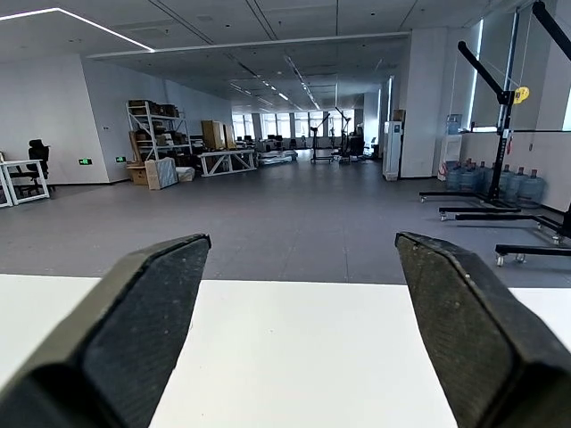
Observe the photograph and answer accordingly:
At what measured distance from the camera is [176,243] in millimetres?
81

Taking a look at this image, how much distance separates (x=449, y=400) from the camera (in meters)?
0.069

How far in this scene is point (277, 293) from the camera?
0.445m

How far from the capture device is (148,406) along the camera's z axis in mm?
69

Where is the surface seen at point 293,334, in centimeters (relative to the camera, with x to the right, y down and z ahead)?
(-0.6, 14.4, 35.6)

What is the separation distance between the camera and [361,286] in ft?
1.501

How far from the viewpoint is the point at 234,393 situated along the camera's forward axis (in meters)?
0.280

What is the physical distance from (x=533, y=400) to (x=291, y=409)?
25.8cm

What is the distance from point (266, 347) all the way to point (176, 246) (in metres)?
0.295

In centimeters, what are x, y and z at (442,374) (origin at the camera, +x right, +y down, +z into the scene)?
(3.7, 3.8, 7.0)

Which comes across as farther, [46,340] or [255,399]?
[255,399]

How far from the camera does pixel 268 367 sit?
30.9 cm

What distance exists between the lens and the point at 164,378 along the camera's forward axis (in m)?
0.073

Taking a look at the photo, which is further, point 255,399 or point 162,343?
point 255,399

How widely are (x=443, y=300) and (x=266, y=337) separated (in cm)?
32.1

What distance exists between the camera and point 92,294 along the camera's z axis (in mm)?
61

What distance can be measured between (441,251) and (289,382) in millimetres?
275

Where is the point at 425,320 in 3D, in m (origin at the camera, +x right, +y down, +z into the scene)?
(0.036, 0.027, 0.078)

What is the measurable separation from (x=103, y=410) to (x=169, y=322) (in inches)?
0.88

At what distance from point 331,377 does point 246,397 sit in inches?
3.58
